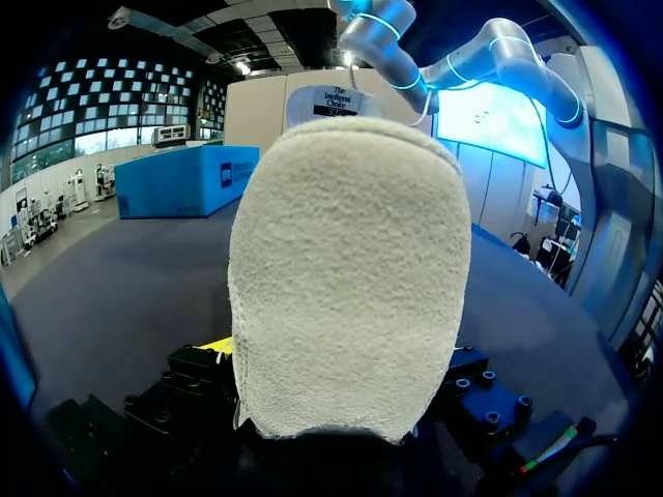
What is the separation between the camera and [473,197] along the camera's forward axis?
6.534 ft

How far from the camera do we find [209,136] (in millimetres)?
4713

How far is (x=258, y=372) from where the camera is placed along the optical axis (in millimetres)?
47

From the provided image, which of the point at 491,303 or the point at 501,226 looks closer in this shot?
the point at 491,303

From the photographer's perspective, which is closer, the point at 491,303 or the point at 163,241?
the point at 491,303

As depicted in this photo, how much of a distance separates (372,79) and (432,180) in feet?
7.89

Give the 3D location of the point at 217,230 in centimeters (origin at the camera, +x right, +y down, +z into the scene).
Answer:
(-18.1, -3.8, 31.9)

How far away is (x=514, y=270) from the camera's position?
0.860 ft

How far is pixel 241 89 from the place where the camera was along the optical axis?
1.97 meters

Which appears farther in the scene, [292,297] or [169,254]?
[169,254]

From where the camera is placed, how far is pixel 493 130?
123.4 cm

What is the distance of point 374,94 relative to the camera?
172.4cm

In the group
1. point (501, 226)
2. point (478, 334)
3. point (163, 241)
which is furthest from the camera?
point (501, 226)

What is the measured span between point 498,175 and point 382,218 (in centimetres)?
274.4

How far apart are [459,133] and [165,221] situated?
6.864 feet

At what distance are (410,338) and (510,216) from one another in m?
2.92

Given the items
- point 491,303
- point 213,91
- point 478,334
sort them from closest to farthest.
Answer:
point 478,334
point 491,303
point 213,91

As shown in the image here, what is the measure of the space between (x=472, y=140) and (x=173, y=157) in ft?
6.69

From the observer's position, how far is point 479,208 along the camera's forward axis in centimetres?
202.9

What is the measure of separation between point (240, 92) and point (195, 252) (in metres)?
2.79

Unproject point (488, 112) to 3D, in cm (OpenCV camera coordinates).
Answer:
(135.2, -120.4, 119.3)

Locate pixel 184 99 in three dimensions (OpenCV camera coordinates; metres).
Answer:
(-4.009, -4.269, 3.925)

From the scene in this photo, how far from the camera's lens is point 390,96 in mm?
1690
